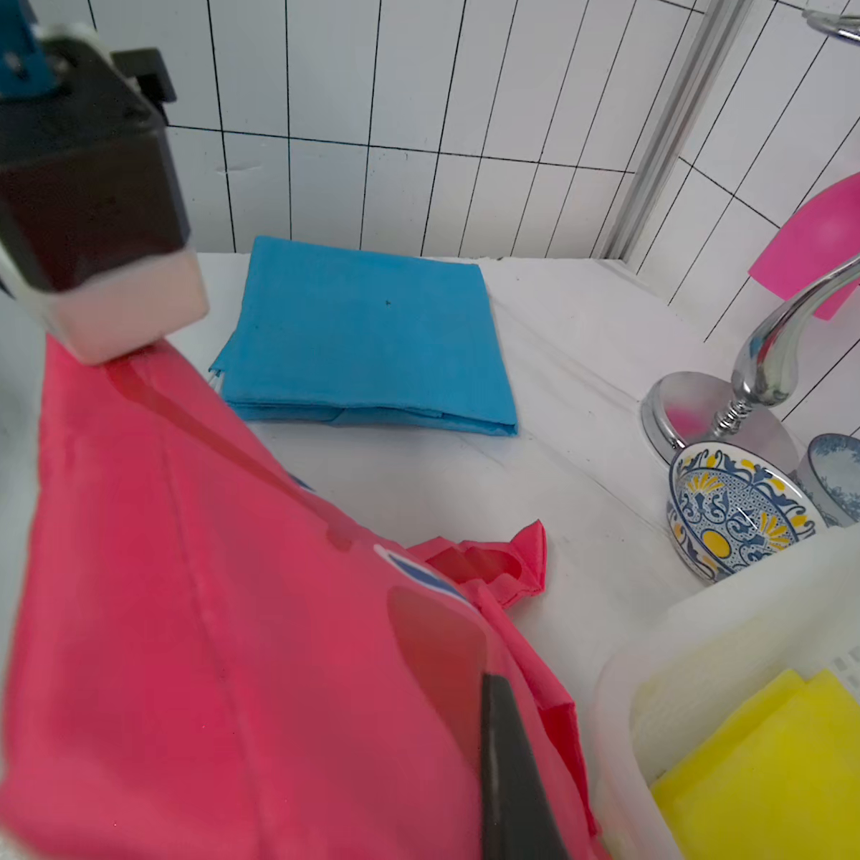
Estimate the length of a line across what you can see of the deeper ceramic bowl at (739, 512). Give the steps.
True size ≈ 10.0 cm
Edges: (670, 529), (783, 475)
Size in the image = √((783 - 670)² + (529 - 475)²) = 125 px
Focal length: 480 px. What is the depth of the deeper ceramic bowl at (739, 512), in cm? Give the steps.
Distance = focal length · true size / size in the image = 480 · 10.0 / 125 = 38.4 cm
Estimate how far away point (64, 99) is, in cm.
10.7
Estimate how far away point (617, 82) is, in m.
0.58
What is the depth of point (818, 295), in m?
0.37
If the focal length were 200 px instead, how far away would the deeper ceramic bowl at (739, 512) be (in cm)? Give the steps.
Distance = focal length · true size / size in the image = 200 · 10.0 / 125 = 16.0 cm
